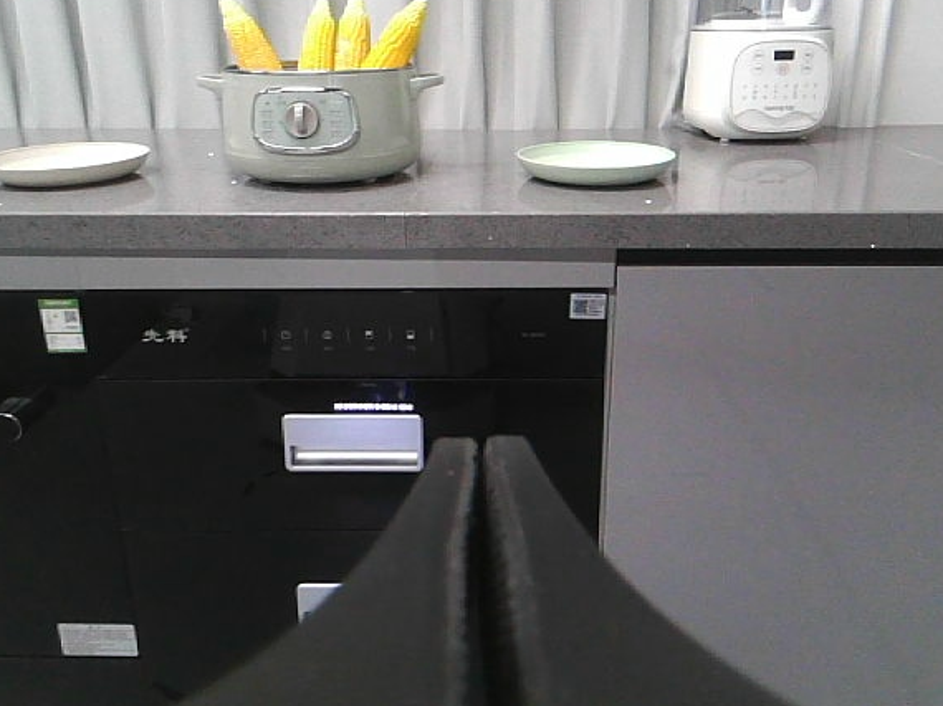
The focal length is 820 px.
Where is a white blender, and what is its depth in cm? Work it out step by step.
Position in the image: (760, 38)
Edges: (693, 26), (830, 32)
Apparent size = √((830 - 693)² + (32 - 26)²) = 137 px
Actual size ≈ 19.9 cm
Depth = focal length · actual size / apparent size = 820 · 19.9 / 137 = 119.1 cm
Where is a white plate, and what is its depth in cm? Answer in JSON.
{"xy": [124, 154], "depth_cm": 108.8}
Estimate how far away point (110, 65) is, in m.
1.432
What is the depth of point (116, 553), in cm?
101.9
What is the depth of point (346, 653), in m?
0.066
